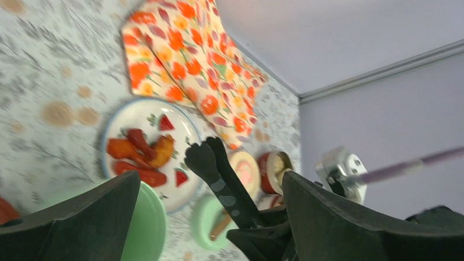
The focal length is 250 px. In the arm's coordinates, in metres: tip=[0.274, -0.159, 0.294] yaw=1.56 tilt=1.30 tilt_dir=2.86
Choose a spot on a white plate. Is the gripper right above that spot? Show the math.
White plate: at (139, 114)
Spot straight below the gripper: (67, 203)
Gap right in the image ≈ 0.085 m
Gap up in the image ≈ 0.156 m
Image right, in the arm's axes = (cos(yaw), sin(yaw)) = (cos(1.56), sin(1.56)) = (0.011, 1.000)
Image up, in the arm's axes = (-sin(yaw), cos(yaw)) = (-1.000, 0.011)
Move = gap right * image right + gap up * image up = 0.085 * (0.011, 1.000) + 0.156 * (-1.000, 0.011) = (-0.155, 0.087) m
Target = tip + move = (0.274, -0.159) + (-0.155, 0.087) = (0.119, -0.072) m
Length of the move = sqrt((-0.155)^2 + 0.087^2) = 0.178 m
Lined up (within 0.02 m)? 0.178 >= 0.02, so no
